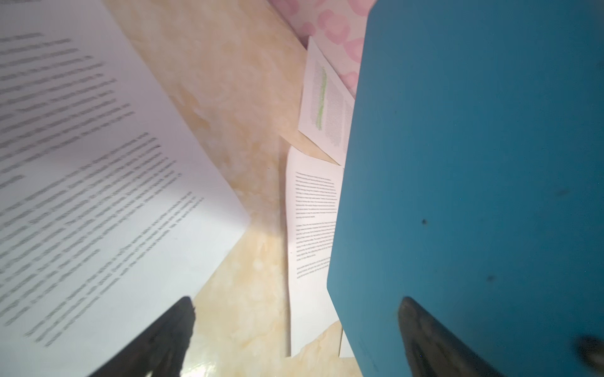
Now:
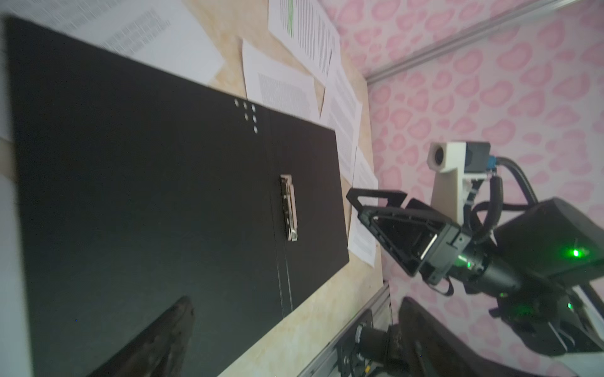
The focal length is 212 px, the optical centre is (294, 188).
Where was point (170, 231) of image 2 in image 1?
out of view
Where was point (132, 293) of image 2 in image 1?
out of view
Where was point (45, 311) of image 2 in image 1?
out of view
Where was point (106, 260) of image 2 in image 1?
out of view
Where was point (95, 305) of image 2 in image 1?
out of view
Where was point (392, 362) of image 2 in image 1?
out of view
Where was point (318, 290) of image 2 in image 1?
out of view
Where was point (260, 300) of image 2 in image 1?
out of view
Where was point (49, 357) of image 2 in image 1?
out of view
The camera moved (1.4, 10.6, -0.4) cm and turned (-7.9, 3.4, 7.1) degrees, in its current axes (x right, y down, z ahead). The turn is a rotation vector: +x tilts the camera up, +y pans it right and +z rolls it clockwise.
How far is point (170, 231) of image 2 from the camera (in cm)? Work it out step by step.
Match in image 1: out of view, so can't triangulate
Depth ≈ 20.5 cm
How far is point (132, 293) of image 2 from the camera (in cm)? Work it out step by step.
Match in image 1: out of view, so can't triangulate
Depth ≈ 17.7 cm
